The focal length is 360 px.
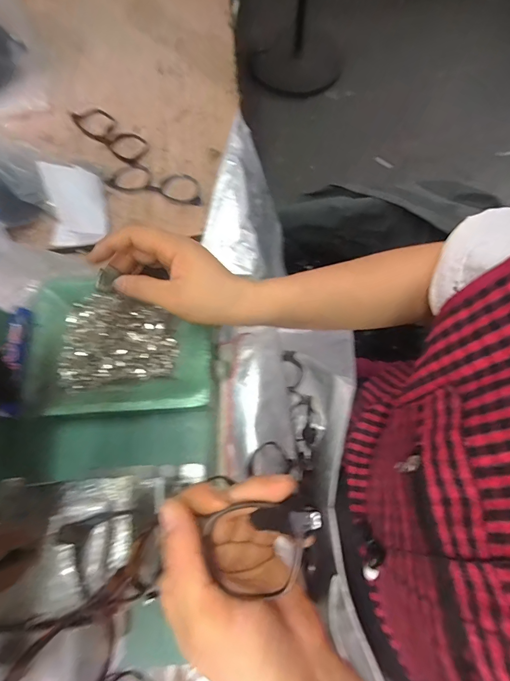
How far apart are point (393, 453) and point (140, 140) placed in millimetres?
636

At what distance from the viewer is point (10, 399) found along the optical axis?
352 millimetres

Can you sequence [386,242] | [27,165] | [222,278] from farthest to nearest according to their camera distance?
[386,242] → [27,165] → [222,278]

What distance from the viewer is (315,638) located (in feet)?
0.656

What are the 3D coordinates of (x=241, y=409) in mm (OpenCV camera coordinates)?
(-17, 83, 434)

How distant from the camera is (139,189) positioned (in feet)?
1.860

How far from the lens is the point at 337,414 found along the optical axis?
502 mm

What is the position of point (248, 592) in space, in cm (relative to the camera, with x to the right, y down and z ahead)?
(-0.3, 13.7, 19.6)

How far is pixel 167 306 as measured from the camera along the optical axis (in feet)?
1.053

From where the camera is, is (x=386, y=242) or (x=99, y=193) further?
(x=386, y=242)

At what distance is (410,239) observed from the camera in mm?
1350

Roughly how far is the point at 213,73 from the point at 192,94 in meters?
0.091

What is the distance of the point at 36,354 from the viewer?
40.0cm

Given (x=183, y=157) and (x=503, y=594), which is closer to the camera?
(x=503, y=594)

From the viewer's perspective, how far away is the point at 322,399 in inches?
21.91

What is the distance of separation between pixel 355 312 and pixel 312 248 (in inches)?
44.85

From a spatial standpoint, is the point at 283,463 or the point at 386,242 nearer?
the point at 283,463

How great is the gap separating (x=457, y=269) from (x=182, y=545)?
0.283 metres

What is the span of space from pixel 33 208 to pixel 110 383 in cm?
33.1

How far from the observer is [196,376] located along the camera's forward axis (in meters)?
0.376

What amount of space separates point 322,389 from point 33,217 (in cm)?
50.9

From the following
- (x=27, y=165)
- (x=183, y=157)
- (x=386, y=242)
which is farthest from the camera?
(x=386, y=242)

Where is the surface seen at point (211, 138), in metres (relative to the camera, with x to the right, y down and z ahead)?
(-0.079, -0.367, 0.654)
